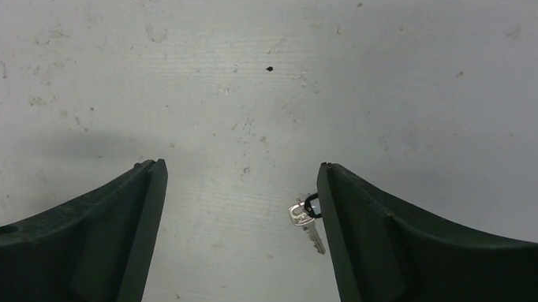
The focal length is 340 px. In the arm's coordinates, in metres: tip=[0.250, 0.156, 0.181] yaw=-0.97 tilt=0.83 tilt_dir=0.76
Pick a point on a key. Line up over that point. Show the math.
Key: at (302, 220)
Spot straight below the gripper: (276, 132)
Gap right in the picture: about 0.025 m
Gap up in the picture: about -0.084 m
Picture right, in the arm's axes = (cos(yaw), sin(yaw)) = (cos(-0.97), sin(-0.97)) = (0.565, -0.825)
Picture up, in the arm's axes = (-sin(yaw), cos(yaw)) = (0.825, 0.565)
Move = gap right * picture right + gap up * picture up = 0.025 * (0.565, -0.825) + (-0.084) * (0.825, 0.565) = (-0.055, -0.068) m
Target = tip + move = (0.250, 0.156) + (-0.055, -0.068) = (0.195, 0.088) m
Distance to move = sqrt((-0.055)^2 + (-0.068)^2) = 0.087 m
Lined up to begin with (within 0.02 m)? 0.087 >= 0.02, so no
